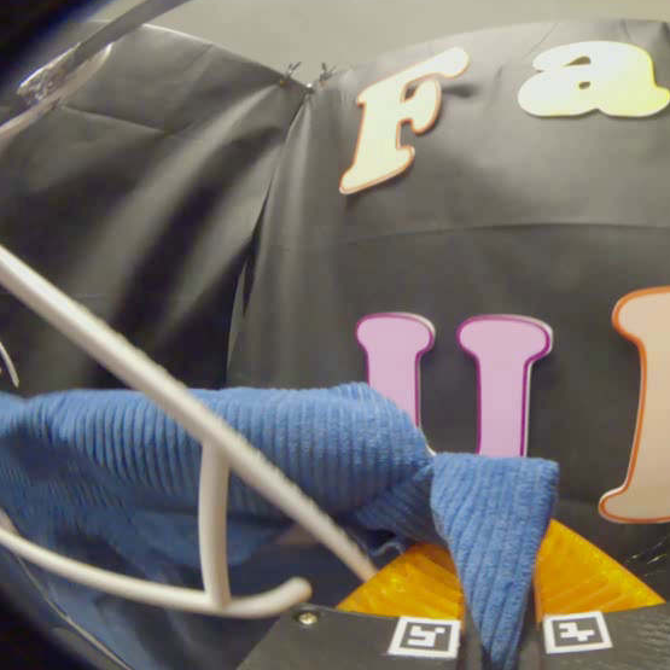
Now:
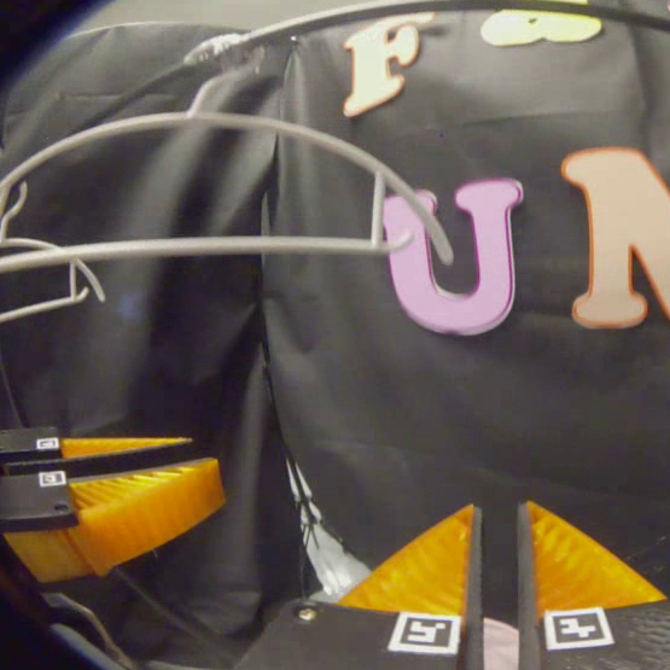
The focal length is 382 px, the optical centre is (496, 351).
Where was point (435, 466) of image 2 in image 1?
hidden
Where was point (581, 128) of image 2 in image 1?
[639, 249]
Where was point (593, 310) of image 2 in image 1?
[626, 506]
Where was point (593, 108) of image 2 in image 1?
[657, 219]
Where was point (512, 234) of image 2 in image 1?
[530, 400]
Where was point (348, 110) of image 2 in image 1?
[344, 186]
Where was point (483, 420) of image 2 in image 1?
hidden
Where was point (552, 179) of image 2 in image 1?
[596, 324]
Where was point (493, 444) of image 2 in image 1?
hidden
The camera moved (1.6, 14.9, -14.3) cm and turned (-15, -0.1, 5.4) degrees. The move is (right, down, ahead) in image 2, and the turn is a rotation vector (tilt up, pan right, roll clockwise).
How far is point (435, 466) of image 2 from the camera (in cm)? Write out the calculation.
Same point in image 1: hidden, so can't triangulate
Depth ≈ 72.9 cm
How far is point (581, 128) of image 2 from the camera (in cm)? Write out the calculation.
Same point in image 1: (639, 249)
Lens distortion: too large to triangulate
Depth ≈ 49.7 cm
